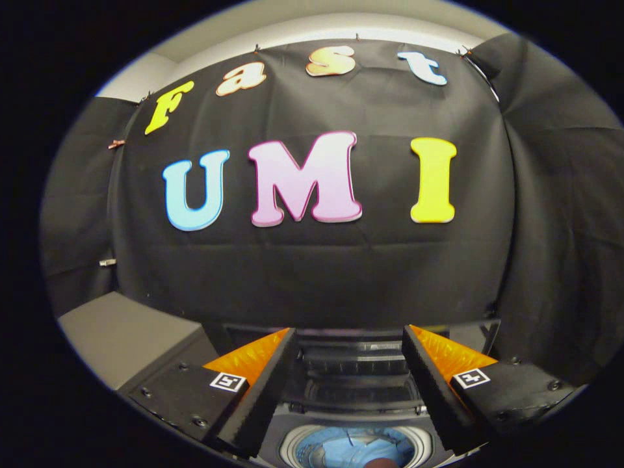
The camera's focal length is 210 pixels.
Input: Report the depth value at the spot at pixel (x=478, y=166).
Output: 20.4 inches
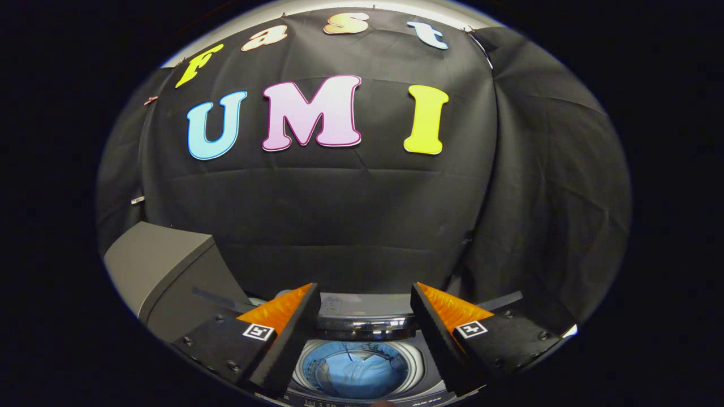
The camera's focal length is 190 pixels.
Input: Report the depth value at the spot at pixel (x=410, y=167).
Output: 24.4 inches
